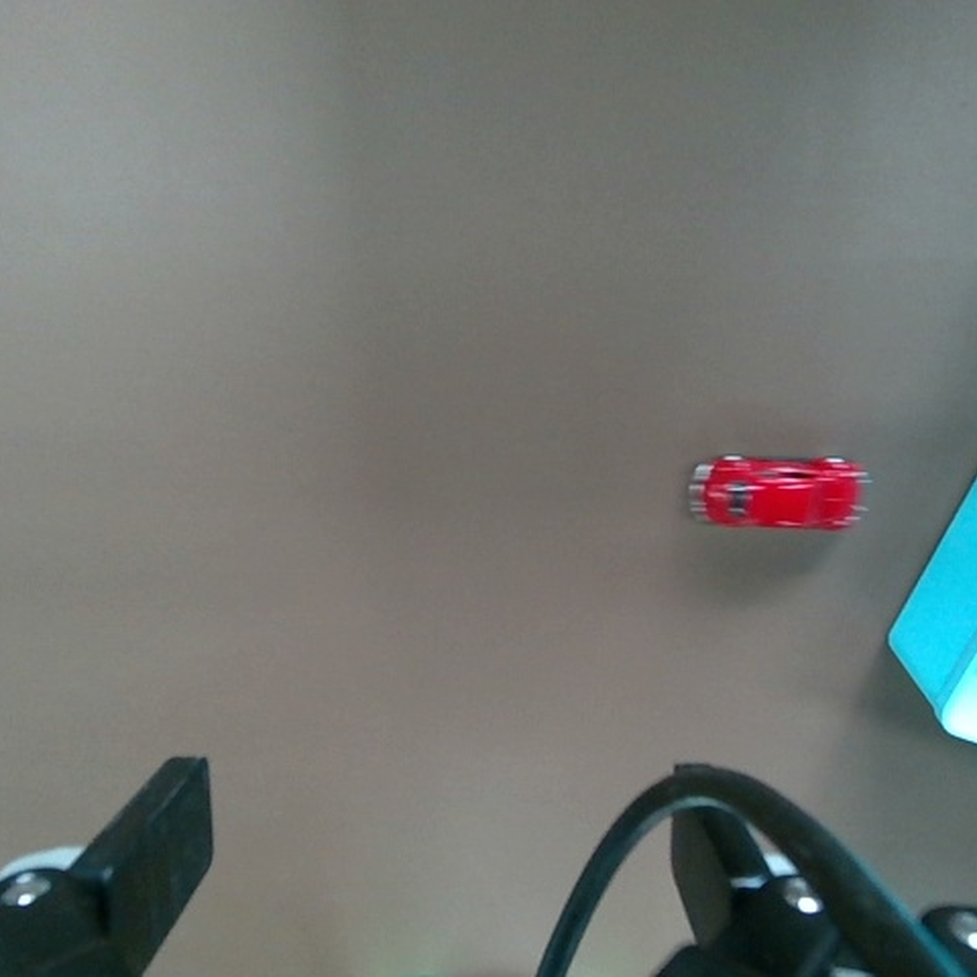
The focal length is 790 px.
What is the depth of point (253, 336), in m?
0.49
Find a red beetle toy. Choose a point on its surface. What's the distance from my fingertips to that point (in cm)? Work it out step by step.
Where the fingertips would meet: at (448, 778), depth ≈ 16.4 cm
Red beetle toy: at (778, 493), depth ≈ 49.1 cm
Forward = object depth − fingertip depth = 49.1 − 16.4 = 32.7 cm
Right of the fingertips ≈ 18.5 cm
Down from the fingertips ≈ -5.9 cm
Distance = √(forward² + right² + down²) = √(32.7² + 18.5² + (-5.9)²) = 38.0 cm
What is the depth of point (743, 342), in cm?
48.9
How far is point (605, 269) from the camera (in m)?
0.48
